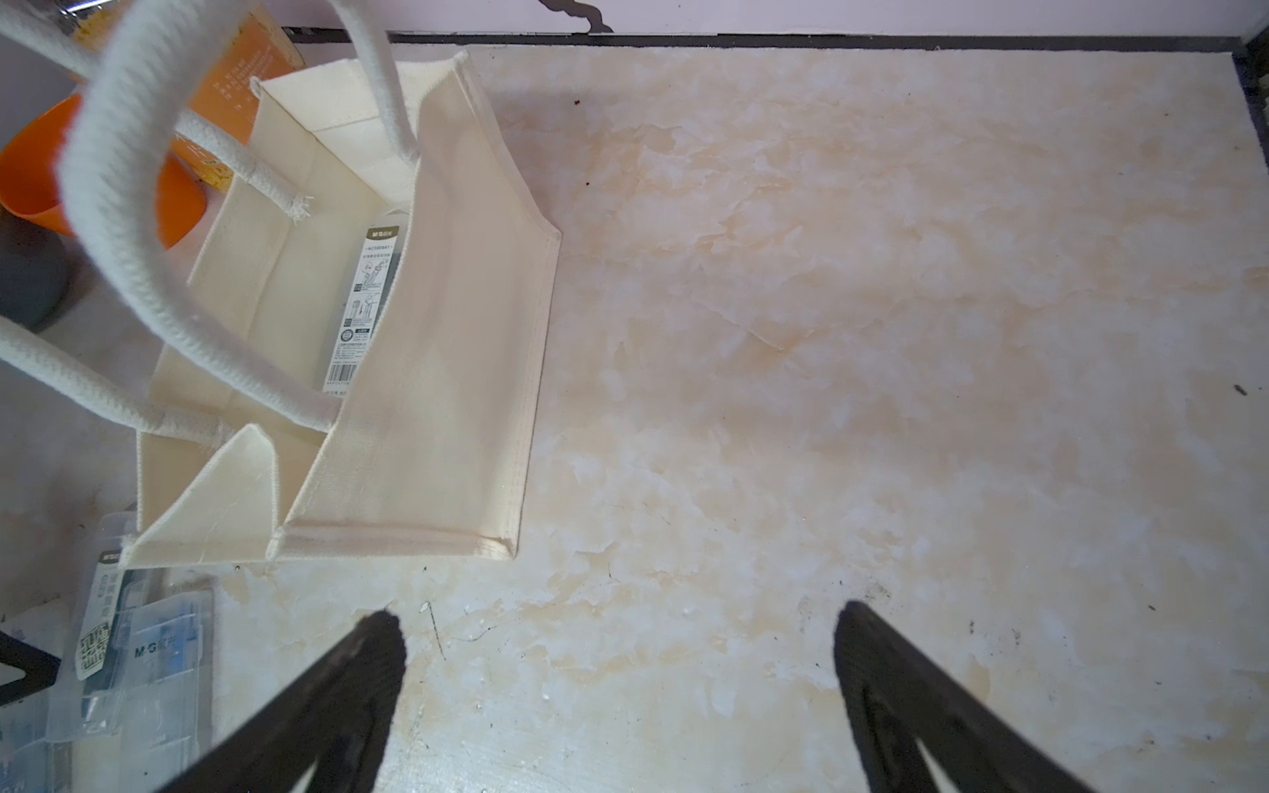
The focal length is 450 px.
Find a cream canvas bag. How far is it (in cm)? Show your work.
Position in the image: (390, 472)
Edge pixels: (306, 69), (317, 557)
Span in pixels = sqrt((317 - 306)^2 + (557 - 69)^2) = 488 px
Physical span: about 22.8 cm
Distance = focal length * physical span / span in pixels = 450 * 22.8 / 488 = 21.0 cm
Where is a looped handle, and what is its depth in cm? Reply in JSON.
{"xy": [169, 39], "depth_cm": 8.3}
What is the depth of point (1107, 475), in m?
0.278
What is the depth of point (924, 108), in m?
0.374
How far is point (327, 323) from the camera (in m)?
0.269
